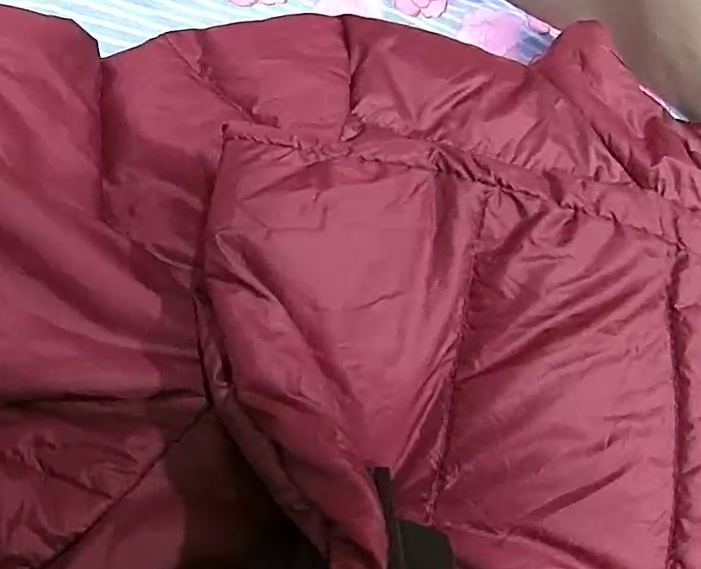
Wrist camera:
Taking depth into account, what's the distance between the spot at pixel (x=24, y=184) and the spot at pixel (x=502, y=98) in centimeters?
Answer: 16.5 centimetres.
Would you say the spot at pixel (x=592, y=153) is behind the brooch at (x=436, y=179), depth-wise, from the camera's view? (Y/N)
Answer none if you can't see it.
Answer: none
Please report the distance between the lens and the dark red quilted puffer jacket at (x=568, y=351). Use centimeters. Answer none if you can't see it.
Answer: 14.4 centimetres.
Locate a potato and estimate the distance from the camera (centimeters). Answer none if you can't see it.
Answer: none
Measure the spot at pixel (x=555, y=204) to the spot at pixel (x=502, y=192), straight line. Use centimeters.
Answer: 2.1 centimetres.
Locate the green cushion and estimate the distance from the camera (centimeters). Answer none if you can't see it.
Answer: none
